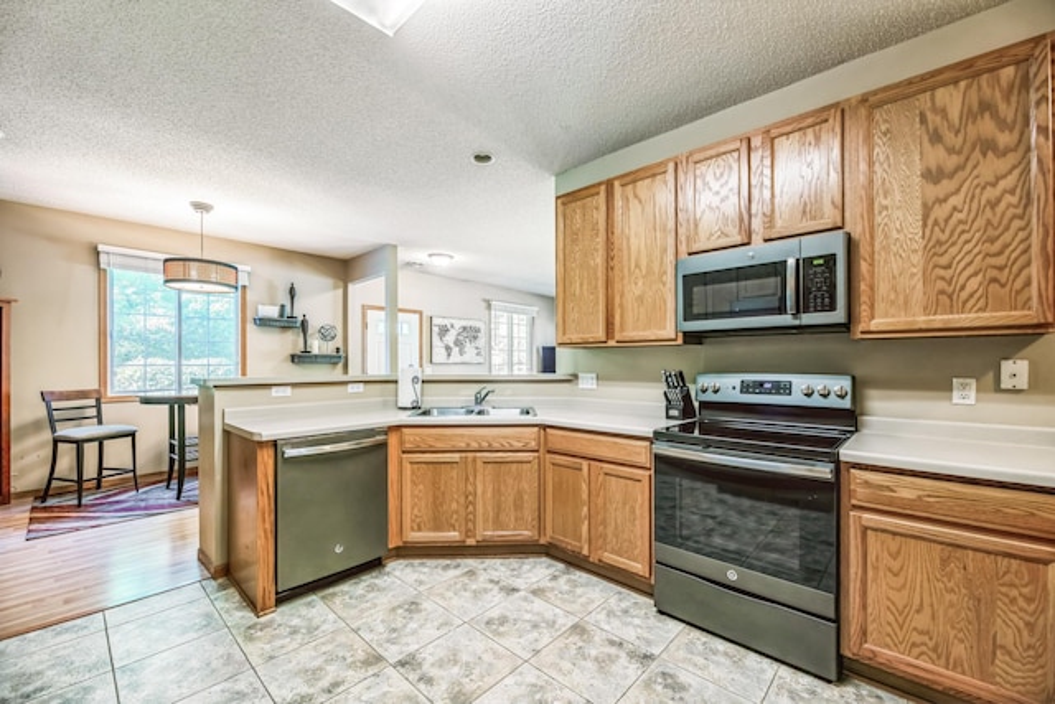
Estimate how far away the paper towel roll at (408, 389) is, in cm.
305.7
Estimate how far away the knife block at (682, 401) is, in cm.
251.6
